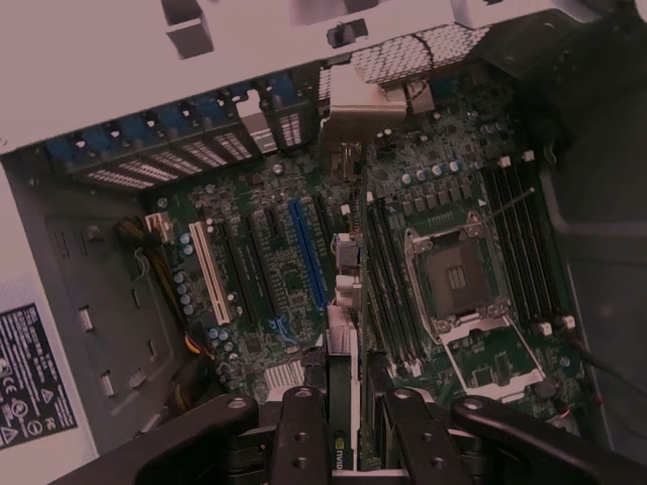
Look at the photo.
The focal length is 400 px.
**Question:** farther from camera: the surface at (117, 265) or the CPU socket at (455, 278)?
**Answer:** CPU socket at (455, 278)

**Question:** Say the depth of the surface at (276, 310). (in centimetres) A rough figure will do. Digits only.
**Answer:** 33

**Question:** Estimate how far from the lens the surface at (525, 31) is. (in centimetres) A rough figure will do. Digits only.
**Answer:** 23

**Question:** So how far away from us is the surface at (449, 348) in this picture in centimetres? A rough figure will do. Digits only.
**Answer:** 34

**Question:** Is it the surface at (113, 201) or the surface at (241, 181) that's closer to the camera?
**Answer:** surface at (113, 201)

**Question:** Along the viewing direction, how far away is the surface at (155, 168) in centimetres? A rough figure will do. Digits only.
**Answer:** 27

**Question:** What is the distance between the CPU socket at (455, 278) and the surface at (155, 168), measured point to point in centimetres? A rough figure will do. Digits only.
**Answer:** 25

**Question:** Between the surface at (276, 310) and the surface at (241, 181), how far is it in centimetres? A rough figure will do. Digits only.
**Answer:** 11

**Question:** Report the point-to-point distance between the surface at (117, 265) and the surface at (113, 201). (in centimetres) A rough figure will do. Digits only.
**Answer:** 5

